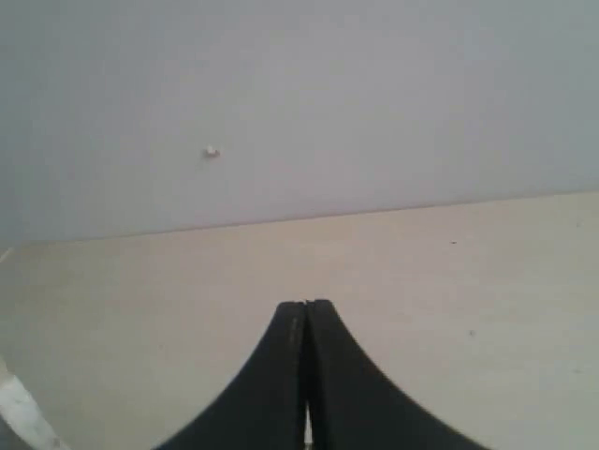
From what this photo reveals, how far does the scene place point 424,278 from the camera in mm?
473

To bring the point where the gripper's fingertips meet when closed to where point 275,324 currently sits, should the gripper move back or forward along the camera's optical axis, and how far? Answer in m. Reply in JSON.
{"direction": "back", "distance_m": 0.018}

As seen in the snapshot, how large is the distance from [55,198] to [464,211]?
616 millimetres

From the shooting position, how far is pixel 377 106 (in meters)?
0.48

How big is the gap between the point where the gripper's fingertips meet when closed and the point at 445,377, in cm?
31.6

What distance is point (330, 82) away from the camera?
48.0 centimetres

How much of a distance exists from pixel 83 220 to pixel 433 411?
62.3 cm

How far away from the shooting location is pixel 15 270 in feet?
2.61

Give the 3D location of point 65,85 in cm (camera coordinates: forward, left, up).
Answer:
(57.6, 28.8, 15.0)

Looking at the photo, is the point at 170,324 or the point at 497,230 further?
the point at 170,324

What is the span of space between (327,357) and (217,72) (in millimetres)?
463

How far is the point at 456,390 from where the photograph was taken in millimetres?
379

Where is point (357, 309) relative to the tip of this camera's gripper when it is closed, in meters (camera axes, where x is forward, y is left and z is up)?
(0.354, -0.059, -0.071)

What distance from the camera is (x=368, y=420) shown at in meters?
0.07

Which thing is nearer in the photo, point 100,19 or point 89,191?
point 100,19

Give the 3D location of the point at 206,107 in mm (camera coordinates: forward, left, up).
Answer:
(544, 108, 117)

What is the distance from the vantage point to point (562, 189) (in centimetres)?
49.7

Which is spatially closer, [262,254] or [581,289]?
[581,289]

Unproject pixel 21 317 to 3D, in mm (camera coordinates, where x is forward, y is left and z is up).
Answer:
(684, 405, -161)

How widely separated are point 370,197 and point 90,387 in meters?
0.39

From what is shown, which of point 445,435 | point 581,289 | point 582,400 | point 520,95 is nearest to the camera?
point 445,435

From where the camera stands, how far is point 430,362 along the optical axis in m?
0.41

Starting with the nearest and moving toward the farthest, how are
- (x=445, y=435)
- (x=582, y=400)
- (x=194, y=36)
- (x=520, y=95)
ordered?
(x=445, y=435)
(x=582, y=400)
(x=520, y=95)
(x=194, y=36)

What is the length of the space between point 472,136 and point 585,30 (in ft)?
0.44

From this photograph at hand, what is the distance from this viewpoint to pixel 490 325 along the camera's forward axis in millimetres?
410

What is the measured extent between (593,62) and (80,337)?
2.110ft

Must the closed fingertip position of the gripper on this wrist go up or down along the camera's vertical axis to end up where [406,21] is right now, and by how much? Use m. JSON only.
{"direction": "up", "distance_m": 0.201}
